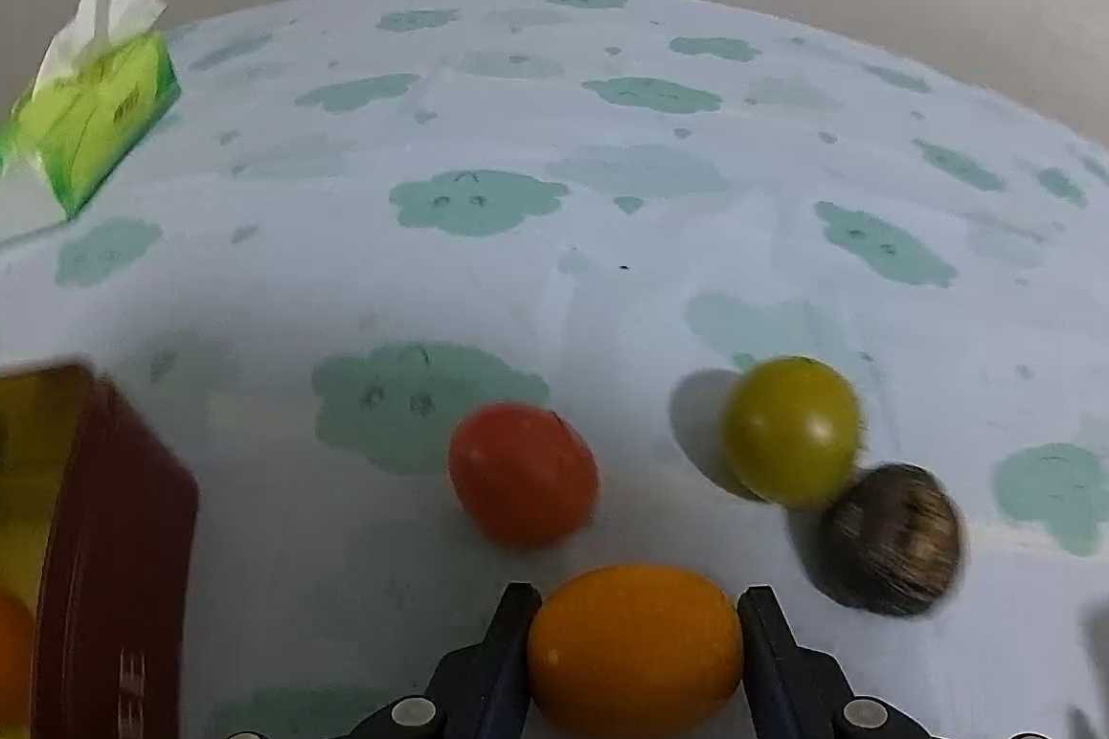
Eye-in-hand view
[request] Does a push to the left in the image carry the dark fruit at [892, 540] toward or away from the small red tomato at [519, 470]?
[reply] toward
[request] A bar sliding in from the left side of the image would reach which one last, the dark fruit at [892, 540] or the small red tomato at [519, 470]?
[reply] the dark fruit
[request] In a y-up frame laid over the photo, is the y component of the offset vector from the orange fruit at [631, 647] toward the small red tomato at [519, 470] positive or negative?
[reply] positive
